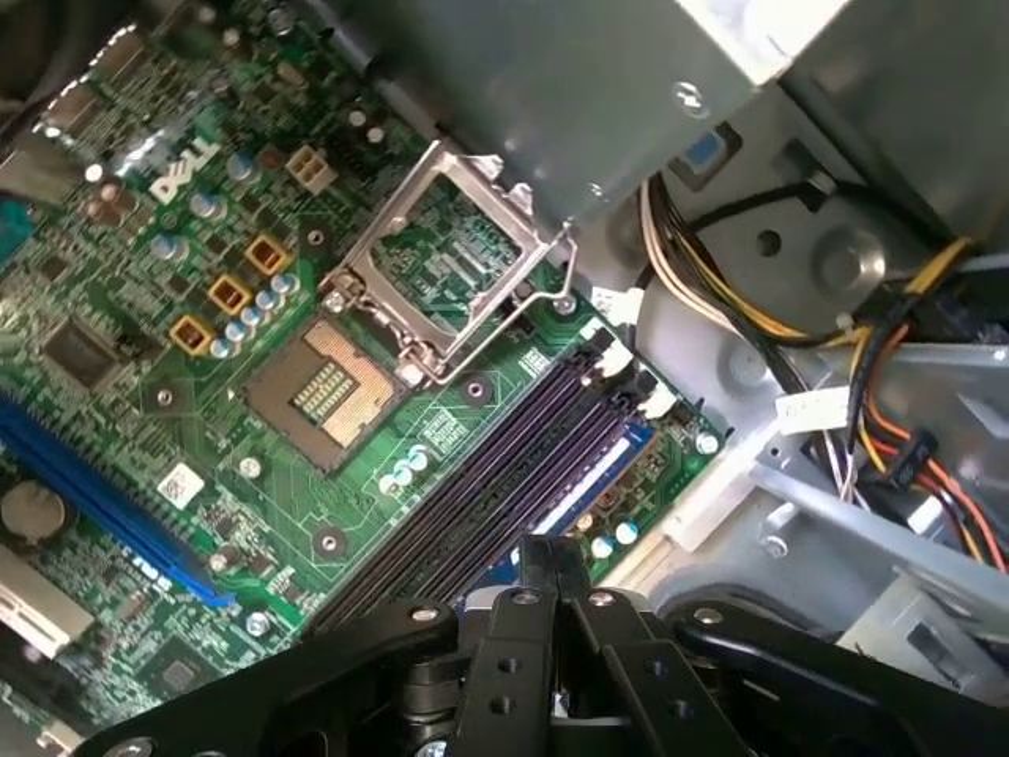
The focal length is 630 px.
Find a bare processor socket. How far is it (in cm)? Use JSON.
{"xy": [330, 387], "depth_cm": 21.5}
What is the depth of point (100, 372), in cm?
20.7
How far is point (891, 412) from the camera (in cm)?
21.8
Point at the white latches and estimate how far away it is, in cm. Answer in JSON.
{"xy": [615, 366], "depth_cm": 20.3}
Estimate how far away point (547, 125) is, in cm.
13.9
